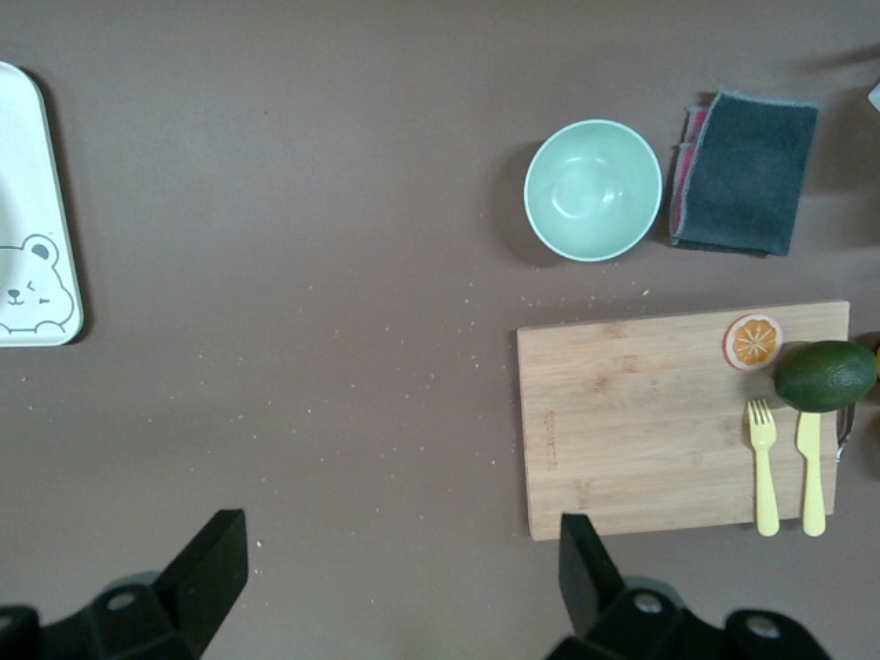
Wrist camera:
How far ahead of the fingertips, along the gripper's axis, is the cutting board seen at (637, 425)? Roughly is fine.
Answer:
Approximately 15 inches
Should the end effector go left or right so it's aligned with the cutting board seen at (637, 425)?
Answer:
Right
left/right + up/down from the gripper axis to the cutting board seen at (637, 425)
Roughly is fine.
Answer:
Right by 8 inches, down by 3 inches
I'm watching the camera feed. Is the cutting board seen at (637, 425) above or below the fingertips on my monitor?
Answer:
Above
